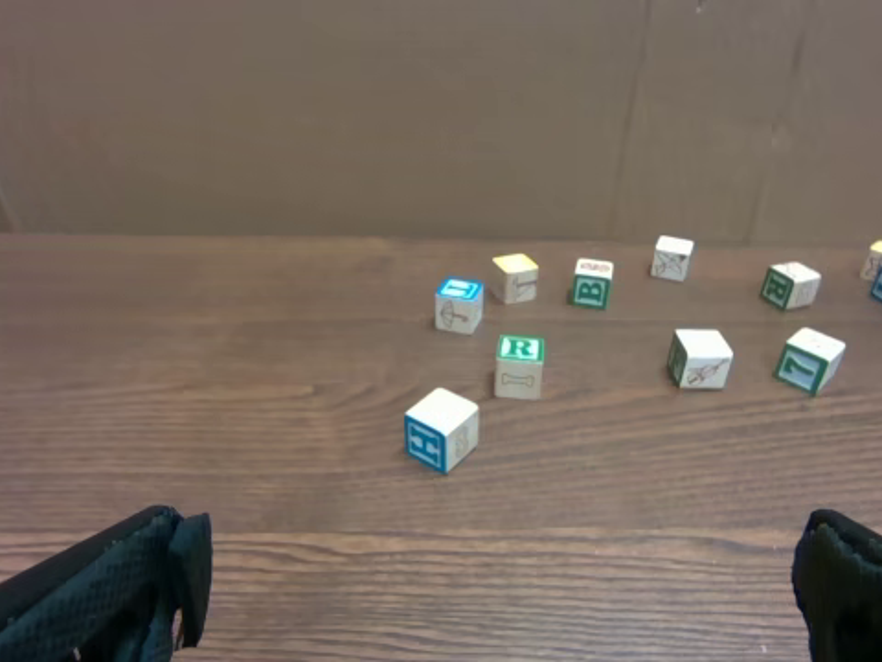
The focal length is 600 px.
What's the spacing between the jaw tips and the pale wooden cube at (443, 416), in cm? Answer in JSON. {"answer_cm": 23.2}
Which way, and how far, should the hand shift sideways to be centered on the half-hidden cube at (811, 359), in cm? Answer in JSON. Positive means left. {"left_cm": -22.3}
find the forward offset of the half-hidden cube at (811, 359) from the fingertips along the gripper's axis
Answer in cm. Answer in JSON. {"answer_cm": 28.0}
